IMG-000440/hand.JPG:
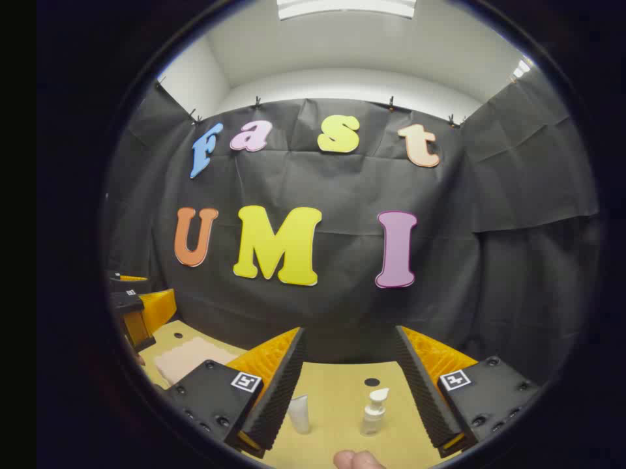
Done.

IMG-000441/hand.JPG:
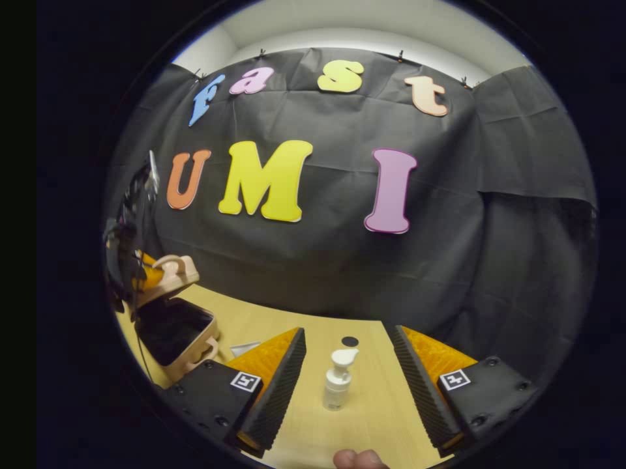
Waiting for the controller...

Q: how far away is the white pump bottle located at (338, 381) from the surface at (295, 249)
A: 0.520 m
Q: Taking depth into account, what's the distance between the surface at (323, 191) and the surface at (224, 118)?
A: 0.584 m
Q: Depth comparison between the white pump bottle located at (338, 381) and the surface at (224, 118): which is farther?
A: the surface at (224, 118)
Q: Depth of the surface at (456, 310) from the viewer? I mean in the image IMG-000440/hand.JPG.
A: 0.686 m
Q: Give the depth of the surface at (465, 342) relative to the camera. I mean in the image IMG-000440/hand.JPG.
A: 0.664 m
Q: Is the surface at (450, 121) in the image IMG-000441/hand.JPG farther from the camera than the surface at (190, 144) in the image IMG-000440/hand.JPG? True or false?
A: false
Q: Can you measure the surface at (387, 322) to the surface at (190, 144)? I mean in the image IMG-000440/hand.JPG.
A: 1.297 m
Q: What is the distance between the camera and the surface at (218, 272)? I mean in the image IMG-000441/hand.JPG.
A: 0.809 m
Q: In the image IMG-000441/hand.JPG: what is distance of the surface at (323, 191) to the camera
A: 0.708 m
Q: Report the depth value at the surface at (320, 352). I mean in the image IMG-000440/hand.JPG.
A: 0.722 m
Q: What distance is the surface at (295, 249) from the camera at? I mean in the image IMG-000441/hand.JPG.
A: 0.737 m
